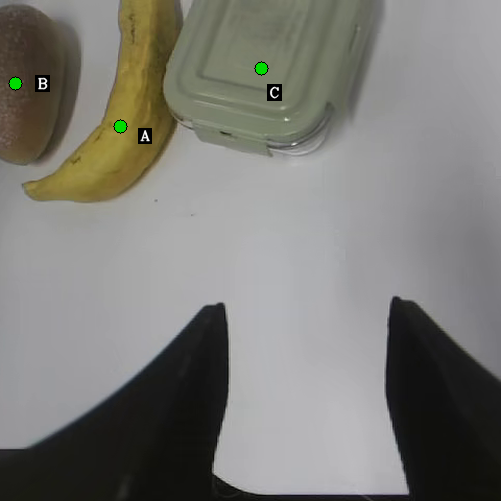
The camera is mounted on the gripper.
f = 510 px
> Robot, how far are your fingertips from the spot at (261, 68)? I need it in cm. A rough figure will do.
21
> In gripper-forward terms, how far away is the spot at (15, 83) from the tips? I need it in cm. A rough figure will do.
24
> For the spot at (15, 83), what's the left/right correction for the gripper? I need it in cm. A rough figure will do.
18 to the left
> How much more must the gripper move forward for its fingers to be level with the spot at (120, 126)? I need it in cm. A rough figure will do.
22
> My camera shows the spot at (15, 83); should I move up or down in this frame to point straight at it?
up
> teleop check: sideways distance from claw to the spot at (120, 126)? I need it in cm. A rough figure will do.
11 to the left
